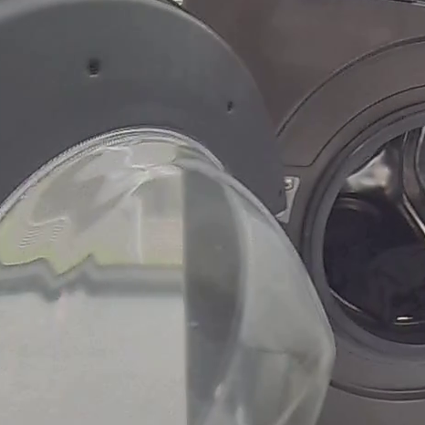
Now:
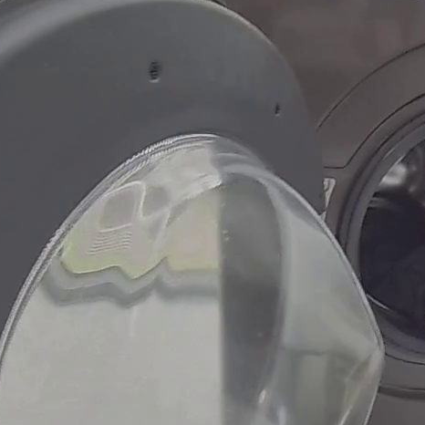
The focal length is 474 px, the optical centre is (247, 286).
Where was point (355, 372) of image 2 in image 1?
[305, 370]
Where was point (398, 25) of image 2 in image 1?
[365, 27]
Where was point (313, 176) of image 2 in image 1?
[270, 173]
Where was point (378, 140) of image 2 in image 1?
[344, 140]
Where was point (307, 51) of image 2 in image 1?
[274, 50]
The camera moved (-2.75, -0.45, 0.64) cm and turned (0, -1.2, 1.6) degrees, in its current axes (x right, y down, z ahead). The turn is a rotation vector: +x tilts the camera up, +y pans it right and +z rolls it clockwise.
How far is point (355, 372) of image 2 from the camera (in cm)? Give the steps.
In image 1: (305, 370)
Lens distortion: small
Without the rotation = (305, 370) rotated by (0, 1.2, -1.6) degrees = (317, 368)
Shift in x = 317 - 355 = -38 px
Pixels from centre = 317 - 247 = 70 px
Depth = (focal length * move right - pixels from centre * move ahead) / shift = (474 * (-2.75) - 70 * 0.64) / (-38) = (-1303.5 - 44.8) / (-38) = -1348.3 / (-38) = 35.5 cm
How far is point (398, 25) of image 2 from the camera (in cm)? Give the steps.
In image 1: (365, 27)
Lens distortion: too large to triangulate
Estimated depth: about 39.1 cm
